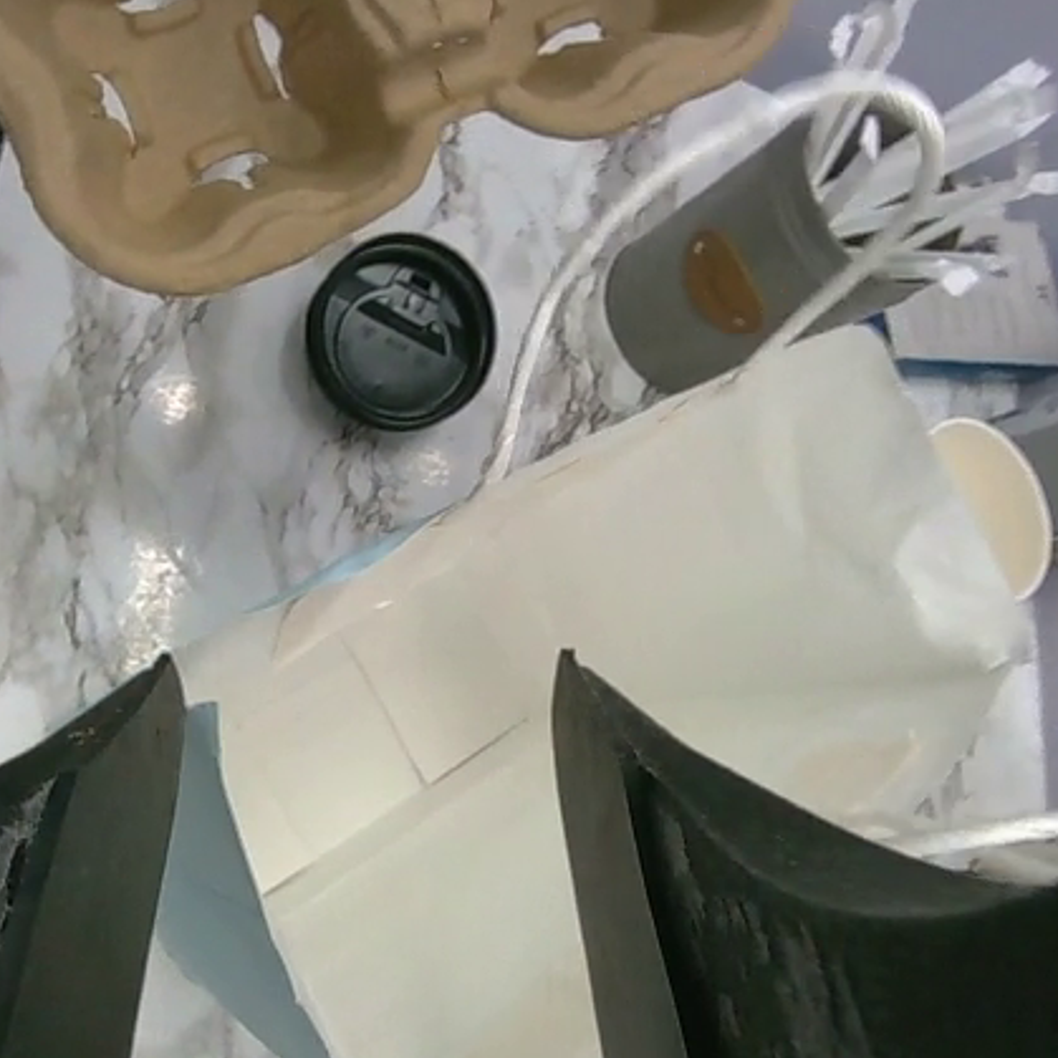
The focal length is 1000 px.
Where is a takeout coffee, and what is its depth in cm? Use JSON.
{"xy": [400, 337], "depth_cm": 49.1}
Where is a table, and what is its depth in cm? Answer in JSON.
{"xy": [74, 531], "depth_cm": 43.6}
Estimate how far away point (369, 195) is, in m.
0.242
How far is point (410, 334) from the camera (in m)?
0.492
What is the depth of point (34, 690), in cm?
41.7
